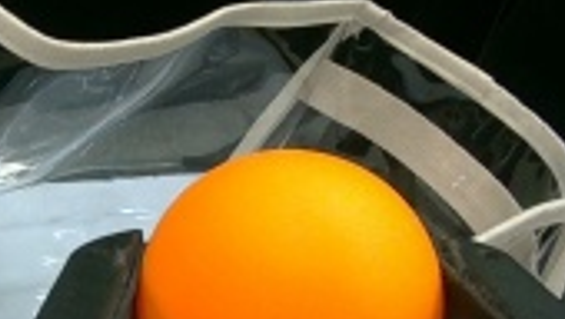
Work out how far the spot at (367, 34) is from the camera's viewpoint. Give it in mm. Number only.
355
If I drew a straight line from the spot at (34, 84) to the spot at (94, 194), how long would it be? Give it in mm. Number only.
213
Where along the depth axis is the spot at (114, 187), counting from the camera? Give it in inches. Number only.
18.9
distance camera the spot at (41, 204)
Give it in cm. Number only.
44.6
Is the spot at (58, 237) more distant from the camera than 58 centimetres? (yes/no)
no
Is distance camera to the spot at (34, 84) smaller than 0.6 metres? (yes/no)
yes
